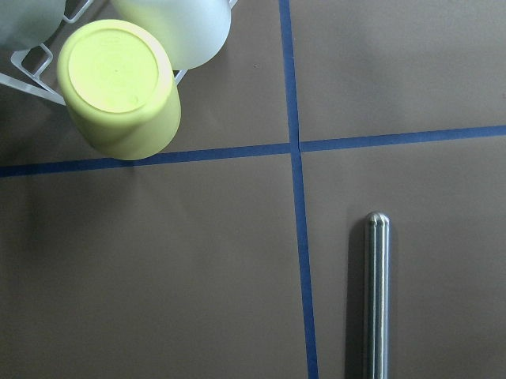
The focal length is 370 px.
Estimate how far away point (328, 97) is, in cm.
34.8
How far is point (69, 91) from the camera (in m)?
0.183
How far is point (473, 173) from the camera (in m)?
0.356
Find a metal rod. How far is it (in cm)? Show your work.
Position in the image: (378, 221)
Edge pixels: (367, 295), (388, 295)
Size in pixels = 388 - 367 = 21 px
True size ≈ 2.0 cm
Distance = focal length · true size / size in pixels = 370 · 2.0 / 21 = 35.2 cm
